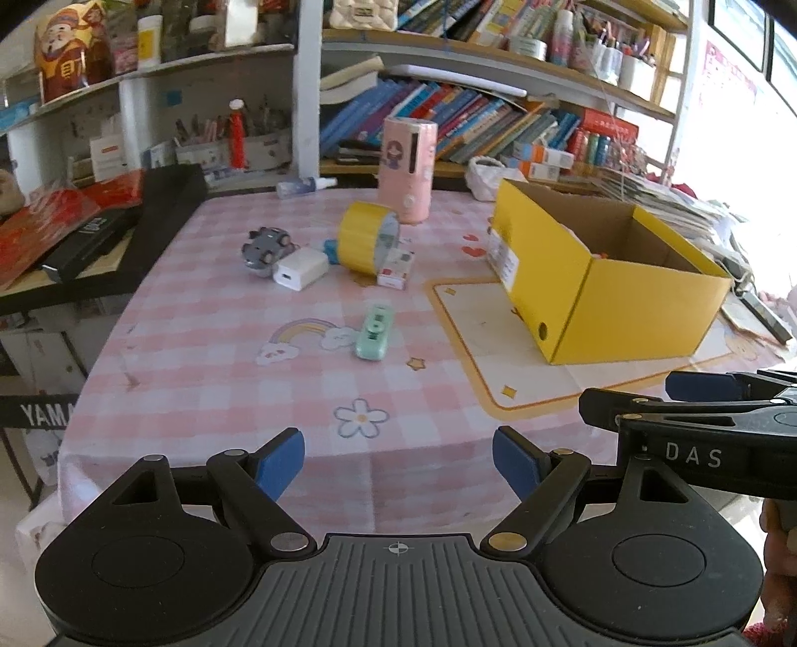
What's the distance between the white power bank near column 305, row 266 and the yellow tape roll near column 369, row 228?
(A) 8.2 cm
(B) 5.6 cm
A
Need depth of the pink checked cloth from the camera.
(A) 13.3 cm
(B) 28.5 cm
B
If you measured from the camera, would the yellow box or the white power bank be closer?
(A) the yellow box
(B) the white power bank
A
